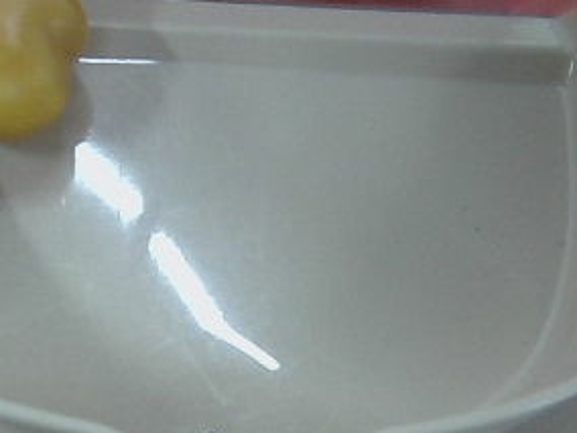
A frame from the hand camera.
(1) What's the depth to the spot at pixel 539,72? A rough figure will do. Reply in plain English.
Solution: Along the camera's viewing axis, the spot at pixel 539,72 is 26 centimetres out.
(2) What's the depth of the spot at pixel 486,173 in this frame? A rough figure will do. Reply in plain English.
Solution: The spot at pixel 486,173 sits 25 centimetres from the camera.
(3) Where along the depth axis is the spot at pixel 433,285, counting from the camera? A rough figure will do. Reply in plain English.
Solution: The camera is separated from the spot at pixel 433,285 by 24 centimetres.
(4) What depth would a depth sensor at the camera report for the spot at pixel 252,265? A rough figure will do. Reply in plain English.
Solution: From the viewpoint of this photo, the spot at pixel 252,265 is 23 centimetres away.
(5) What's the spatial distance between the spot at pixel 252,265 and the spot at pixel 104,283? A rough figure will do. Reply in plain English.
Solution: Straight-line distance, the spot at pixel 252,265 to the spot at pixel 104,283: 4 centimetres.
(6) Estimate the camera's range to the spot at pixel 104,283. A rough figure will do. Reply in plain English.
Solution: The distance between the camera and the spot at pixel 104,283 comes out to 22 centimetres.
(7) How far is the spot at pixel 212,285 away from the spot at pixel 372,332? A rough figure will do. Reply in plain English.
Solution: The estimated distance from the spot at pixel 372,332 to the spot at pixel 212,285 is 4 centimetres.
